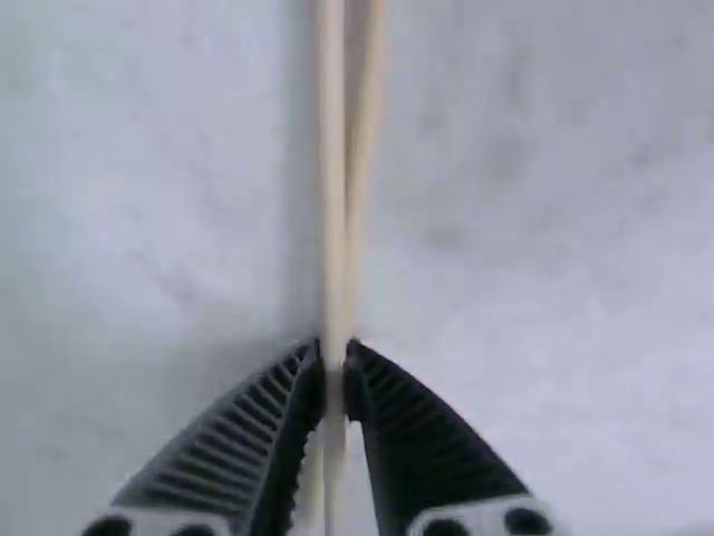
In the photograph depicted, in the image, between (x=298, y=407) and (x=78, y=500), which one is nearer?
(x=298, y=407)

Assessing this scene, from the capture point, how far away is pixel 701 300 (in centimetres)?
12.8

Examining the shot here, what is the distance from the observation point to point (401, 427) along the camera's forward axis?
101mm

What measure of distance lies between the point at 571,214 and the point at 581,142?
0.02m

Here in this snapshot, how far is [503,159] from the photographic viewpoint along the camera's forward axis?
0.11 m

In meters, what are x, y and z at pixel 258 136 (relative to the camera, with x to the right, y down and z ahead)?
(-0.021, -0.029, 0.108)

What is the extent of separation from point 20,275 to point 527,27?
125 millimetres

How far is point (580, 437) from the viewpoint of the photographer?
14.6 cm

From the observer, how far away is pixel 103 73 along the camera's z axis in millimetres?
101

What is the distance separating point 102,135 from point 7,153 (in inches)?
0.83

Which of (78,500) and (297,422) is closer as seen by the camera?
(297,422)

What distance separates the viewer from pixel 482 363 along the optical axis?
0.13 metres

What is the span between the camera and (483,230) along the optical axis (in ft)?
0.39

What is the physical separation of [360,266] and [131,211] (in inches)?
2.11

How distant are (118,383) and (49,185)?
0.05 meters

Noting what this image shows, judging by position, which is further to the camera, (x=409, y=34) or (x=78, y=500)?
(x=78, y=500)

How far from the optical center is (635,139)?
11.0 centimetres

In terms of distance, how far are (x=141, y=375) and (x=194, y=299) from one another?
1.09 inches

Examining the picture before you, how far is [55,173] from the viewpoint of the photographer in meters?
0.11

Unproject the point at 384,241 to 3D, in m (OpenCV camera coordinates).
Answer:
(0.006, -0.007, 0.119)

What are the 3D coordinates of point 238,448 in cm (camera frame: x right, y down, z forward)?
(-2.2, 3.3, 9.3)
